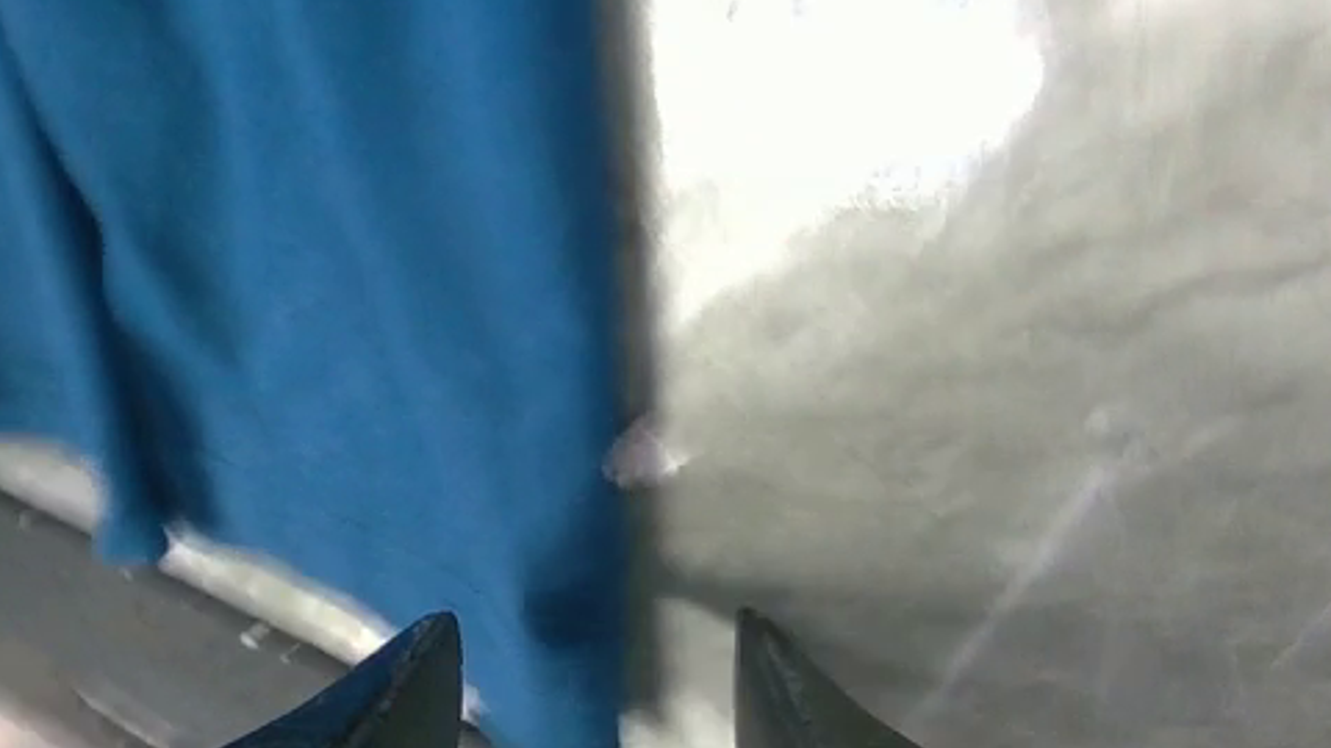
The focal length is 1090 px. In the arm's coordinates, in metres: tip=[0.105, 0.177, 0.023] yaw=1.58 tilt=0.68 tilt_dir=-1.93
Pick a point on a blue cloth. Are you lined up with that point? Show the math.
Blue cloth: pixel (220, 134)
Spot straight below the gripper: (655, 587)
Error right in the picture ≈ -0.078 m
Error up in the picture ≈ 0.053 m
Picture right, in the arm's axes = (cos(yaw), sin(yaw)) = (cos(1.58), sin(1.58)) = (-0.009, 1.000)
Picture up, in the arm's axes = (-sin(yaw), cos(yaw)) = (-1.000, -0.009)
Move = error right × picture right + error up × picture up = -0.078 × (-0.009, 1.000) + 0.053 × (-1.000, -0.009) = (-0.052, -0.078) m
Goal = tip + move = (0.105, 0.177) + (-0.052, -0.078) = (0.053, 0.099) m
Length of the move = √((-0.052)² + (-0.078)²) = 0.094 m
Lined up (within 0.02 m)? 0.094 ≥ 0.02, so no
